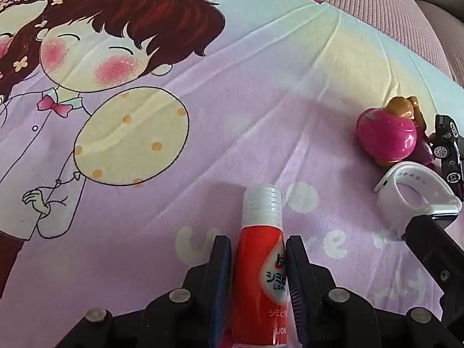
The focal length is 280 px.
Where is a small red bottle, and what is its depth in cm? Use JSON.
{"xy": [258, 283], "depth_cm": 10.2}
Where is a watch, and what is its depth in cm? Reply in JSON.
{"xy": [412, 186], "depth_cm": 17.3}
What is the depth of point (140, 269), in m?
0.11
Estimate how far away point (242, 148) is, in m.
0.15
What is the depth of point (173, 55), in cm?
16.4
